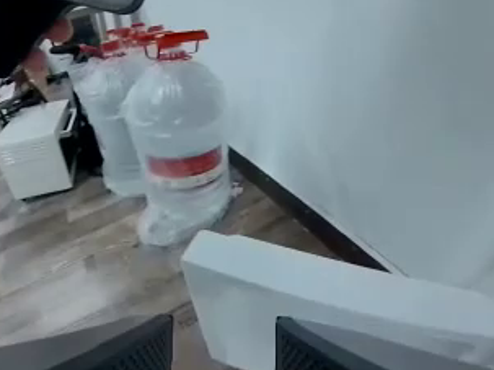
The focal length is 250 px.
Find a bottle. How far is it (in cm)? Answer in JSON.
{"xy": [175, 108], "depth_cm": 51.1}
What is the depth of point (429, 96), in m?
0.305
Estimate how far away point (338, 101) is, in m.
0.465
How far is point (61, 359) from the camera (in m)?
0.055
